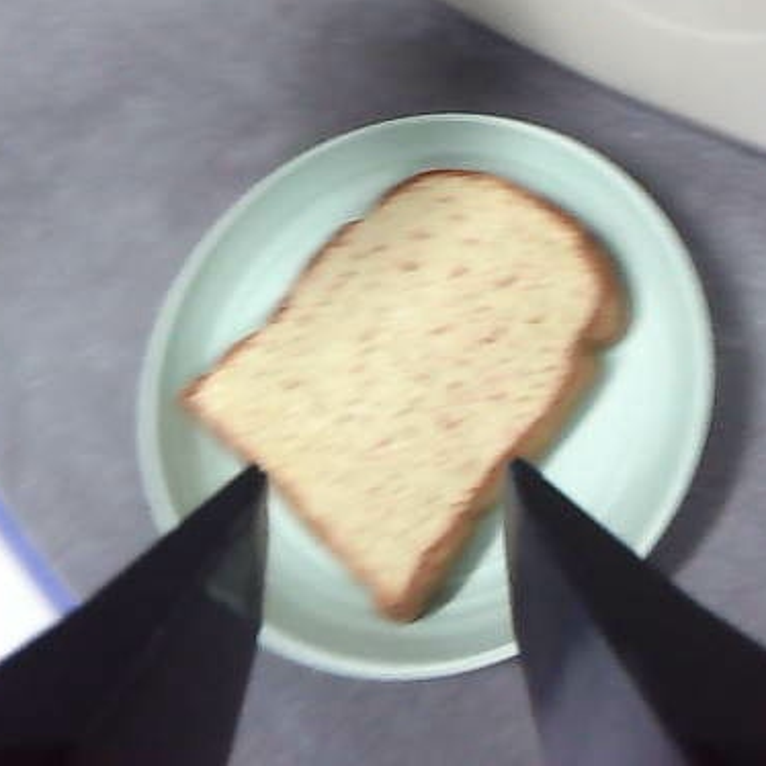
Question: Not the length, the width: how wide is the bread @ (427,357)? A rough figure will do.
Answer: approximately 13 cm

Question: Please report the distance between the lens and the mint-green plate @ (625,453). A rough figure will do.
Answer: approximately 30 cm

